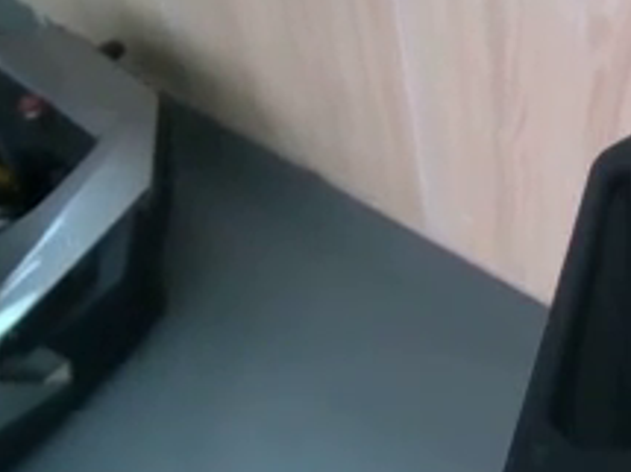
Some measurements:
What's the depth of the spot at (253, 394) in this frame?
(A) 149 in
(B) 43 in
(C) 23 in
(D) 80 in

(B)

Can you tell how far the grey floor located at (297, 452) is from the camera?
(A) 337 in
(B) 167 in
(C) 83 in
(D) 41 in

(D)

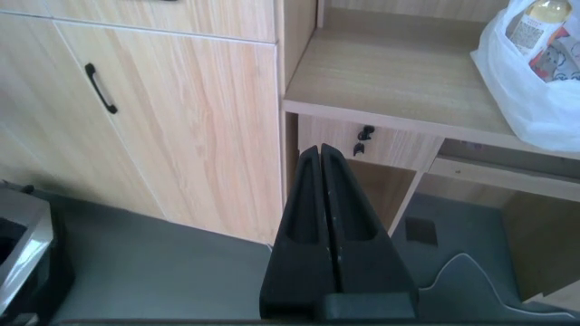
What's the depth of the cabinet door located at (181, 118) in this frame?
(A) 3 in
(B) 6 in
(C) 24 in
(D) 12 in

(C)

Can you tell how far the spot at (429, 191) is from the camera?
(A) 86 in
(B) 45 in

(B)

